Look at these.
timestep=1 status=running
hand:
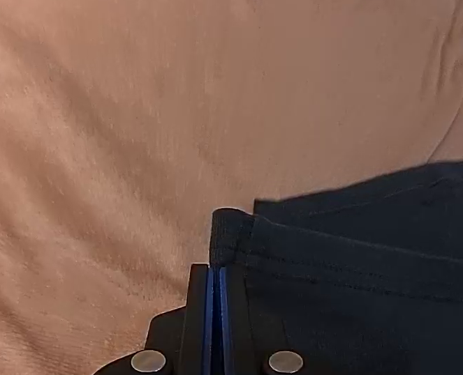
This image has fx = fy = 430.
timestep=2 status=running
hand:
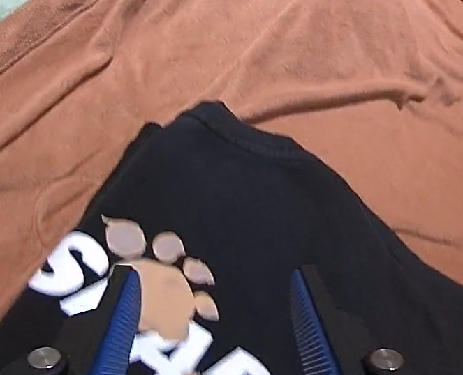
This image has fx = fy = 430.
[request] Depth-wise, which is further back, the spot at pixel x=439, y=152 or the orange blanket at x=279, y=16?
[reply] spot at pixel x=439, y=152
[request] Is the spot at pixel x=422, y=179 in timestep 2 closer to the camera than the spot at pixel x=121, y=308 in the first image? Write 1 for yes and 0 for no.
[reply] 0
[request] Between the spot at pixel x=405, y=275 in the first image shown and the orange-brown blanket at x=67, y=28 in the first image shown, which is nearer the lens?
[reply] spot at pixel x=405, y=275 in the first image shown
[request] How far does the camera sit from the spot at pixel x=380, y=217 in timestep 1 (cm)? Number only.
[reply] 19.2
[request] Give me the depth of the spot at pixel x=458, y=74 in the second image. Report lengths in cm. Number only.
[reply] 50.8
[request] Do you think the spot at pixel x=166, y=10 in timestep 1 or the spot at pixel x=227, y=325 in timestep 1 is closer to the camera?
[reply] spot at pixel x=227, y=325 in timestep 1
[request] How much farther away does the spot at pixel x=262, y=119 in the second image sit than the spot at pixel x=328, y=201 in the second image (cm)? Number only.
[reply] 6.6
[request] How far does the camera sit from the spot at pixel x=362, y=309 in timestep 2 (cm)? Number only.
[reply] 21.8
